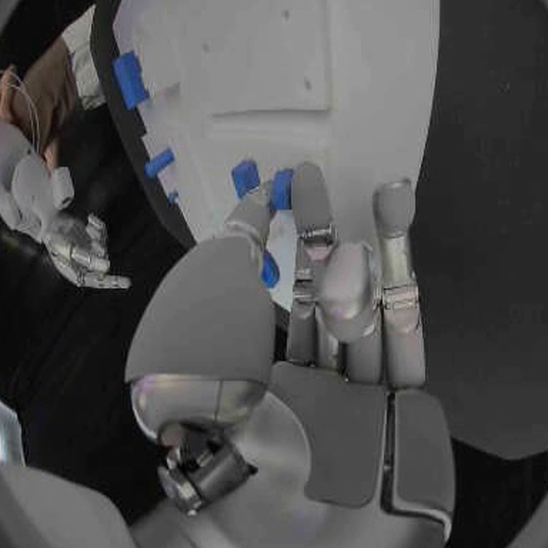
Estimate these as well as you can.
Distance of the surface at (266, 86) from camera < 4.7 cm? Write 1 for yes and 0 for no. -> 0
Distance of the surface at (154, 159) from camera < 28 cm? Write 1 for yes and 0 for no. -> 1
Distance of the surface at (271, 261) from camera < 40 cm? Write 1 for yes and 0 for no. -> 1
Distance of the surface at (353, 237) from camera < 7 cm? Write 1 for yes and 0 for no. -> 0
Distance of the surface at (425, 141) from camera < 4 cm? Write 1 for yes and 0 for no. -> 0
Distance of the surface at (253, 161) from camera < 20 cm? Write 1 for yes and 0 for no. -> 1
